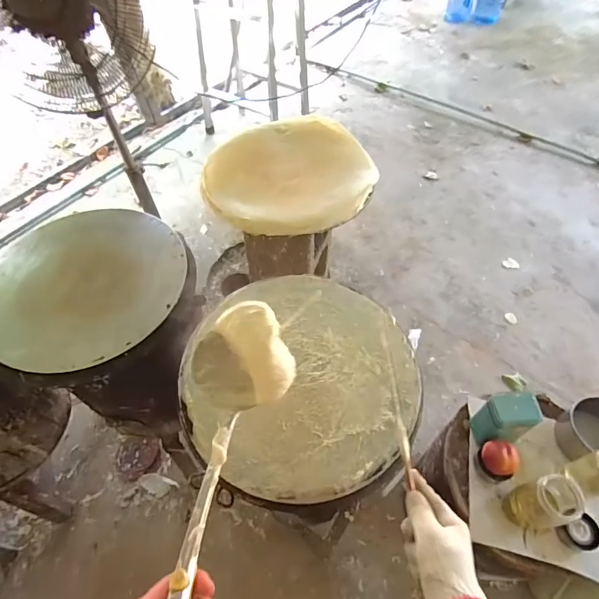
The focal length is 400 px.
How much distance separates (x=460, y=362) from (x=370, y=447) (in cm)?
111.7

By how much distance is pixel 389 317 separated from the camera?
725mm

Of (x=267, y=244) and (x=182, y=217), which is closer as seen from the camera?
(x=267, y=244)

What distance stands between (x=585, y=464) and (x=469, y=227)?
51.95 inches

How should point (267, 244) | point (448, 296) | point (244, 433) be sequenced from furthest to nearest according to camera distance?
point (448, 296) > point (267, 244) > point (244, 433)

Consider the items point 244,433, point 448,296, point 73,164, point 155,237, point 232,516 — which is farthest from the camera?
point 73,164

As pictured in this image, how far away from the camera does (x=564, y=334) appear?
1.687 m

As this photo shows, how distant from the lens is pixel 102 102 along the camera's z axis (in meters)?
1.210

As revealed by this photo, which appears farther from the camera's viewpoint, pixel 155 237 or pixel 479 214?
pixel 479 214

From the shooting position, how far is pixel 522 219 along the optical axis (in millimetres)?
1993

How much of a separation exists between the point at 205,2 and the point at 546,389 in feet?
8.346

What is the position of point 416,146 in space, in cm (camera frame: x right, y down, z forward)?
(68.0, -88.9, 233.5)

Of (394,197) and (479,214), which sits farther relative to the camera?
(394,197)

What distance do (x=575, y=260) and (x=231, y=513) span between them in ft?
5.896

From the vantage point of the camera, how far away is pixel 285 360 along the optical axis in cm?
44.2

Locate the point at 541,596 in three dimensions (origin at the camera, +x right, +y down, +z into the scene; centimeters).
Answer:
(68.9, 84.4, 114.2)

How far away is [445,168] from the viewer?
2.287 m

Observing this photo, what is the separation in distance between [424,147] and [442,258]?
2.645 ft

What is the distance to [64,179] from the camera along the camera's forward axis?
2.404 metres

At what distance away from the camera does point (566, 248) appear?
6.131 feet

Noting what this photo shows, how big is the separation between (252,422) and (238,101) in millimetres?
2471

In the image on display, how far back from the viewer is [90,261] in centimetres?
79.9

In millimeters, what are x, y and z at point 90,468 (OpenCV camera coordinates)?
(-713, 576, 1368)
